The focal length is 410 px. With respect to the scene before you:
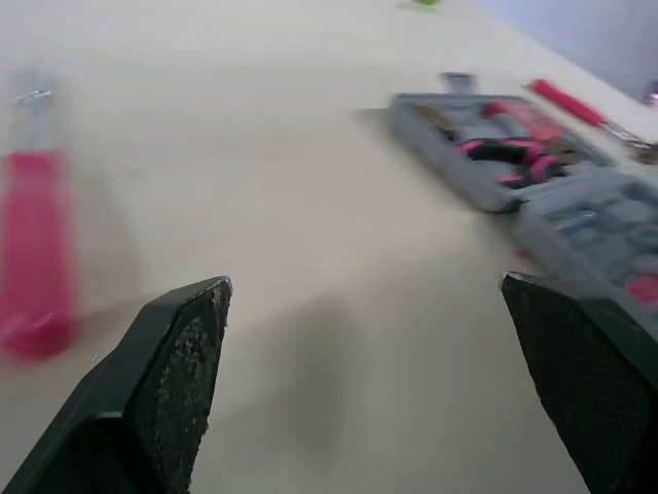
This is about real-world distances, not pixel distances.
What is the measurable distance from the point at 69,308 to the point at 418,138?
232mm

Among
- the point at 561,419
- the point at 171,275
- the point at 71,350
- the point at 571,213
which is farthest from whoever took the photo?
the point at 571,213

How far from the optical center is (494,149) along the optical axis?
0.279 metres

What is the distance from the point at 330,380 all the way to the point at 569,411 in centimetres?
7.4

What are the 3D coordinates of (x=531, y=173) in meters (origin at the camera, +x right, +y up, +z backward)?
(0.136, 0.051, -0.279)

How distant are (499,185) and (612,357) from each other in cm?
20.4

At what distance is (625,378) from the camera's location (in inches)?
2.39

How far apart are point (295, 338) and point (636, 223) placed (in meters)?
0.272

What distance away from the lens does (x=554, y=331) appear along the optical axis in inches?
3.15

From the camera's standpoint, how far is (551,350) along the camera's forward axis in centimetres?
8.1

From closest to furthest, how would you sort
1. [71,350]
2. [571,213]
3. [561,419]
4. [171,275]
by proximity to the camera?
[561,419], [71,350], [171,275], [571,213]

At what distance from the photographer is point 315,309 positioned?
0.507 ft

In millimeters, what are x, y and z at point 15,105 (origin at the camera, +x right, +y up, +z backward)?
(-147, 66, -184)

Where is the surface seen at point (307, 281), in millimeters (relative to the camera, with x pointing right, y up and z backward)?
(-10, -14, -164)

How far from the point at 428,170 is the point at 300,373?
182mm

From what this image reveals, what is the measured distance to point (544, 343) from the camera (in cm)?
8.4

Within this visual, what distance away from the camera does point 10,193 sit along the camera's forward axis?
151mm

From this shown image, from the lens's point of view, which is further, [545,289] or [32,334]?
[32,334]

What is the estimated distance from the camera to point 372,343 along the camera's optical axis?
0.151 meters

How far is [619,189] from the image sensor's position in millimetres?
318

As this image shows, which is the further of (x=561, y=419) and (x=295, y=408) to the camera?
(x=295, y=408)

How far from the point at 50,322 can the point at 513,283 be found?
131mm
